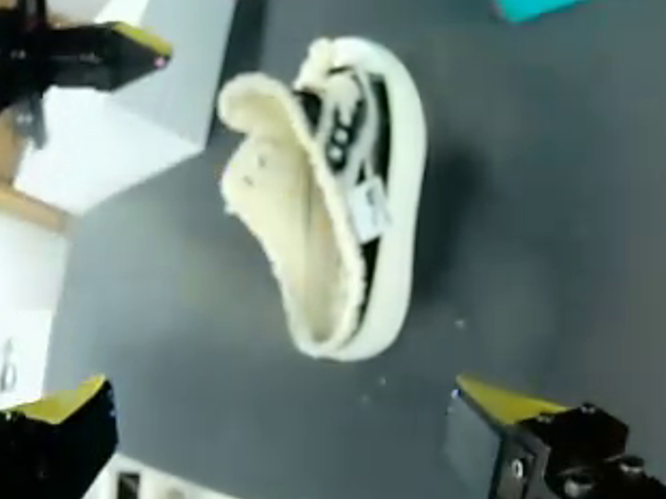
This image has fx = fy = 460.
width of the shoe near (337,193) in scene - 14.1 cm
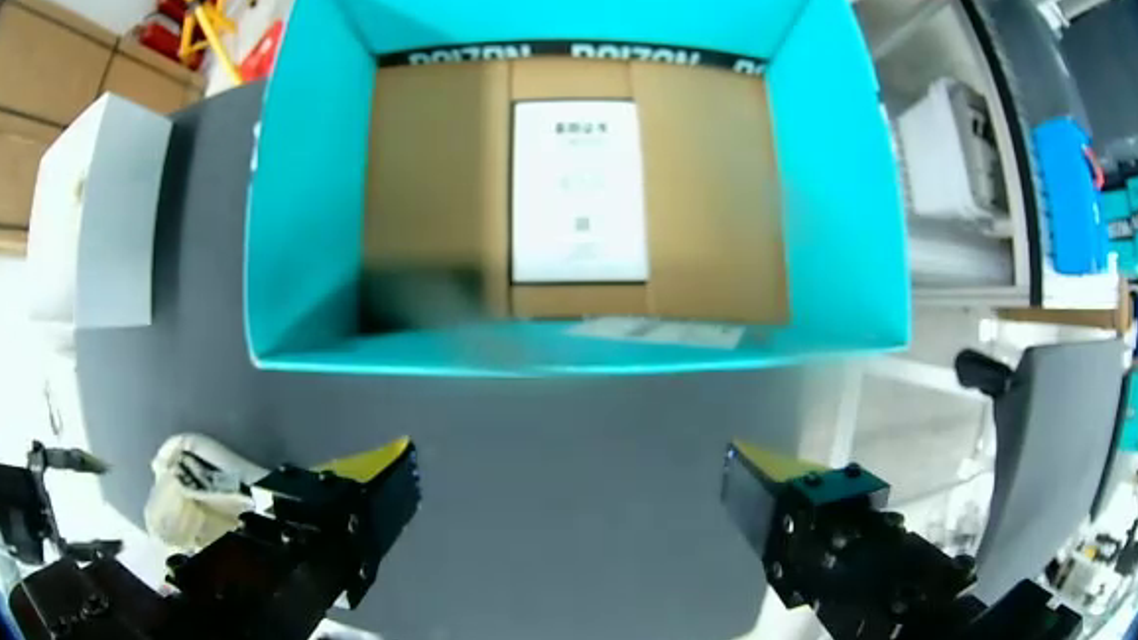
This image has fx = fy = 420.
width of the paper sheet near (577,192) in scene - 11.2 cm
